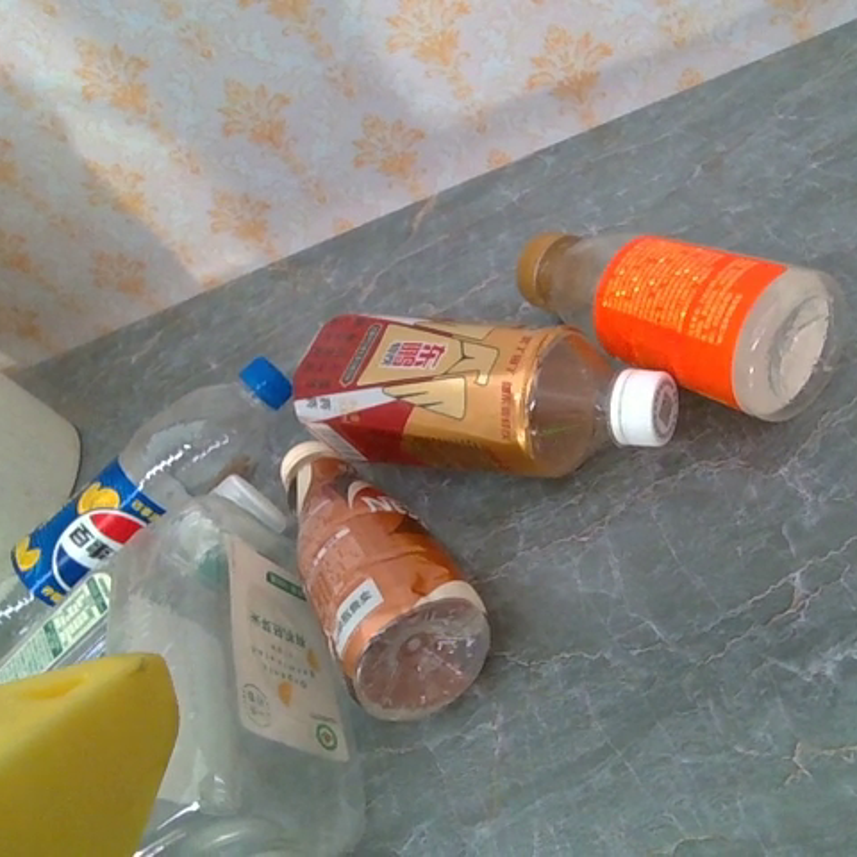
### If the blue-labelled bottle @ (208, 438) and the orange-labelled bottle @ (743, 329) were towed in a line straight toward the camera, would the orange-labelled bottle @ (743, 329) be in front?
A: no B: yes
B

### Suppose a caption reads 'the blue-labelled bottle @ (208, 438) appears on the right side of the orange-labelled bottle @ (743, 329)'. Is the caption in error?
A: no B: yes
B

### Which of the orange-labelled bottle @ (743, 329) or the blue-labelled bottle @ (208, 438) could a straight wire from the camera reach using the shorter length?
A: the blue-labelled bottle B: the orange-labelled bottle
B

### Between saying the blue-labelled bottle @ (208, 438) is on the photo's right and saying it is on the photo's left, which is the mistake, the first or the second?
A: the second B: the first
B

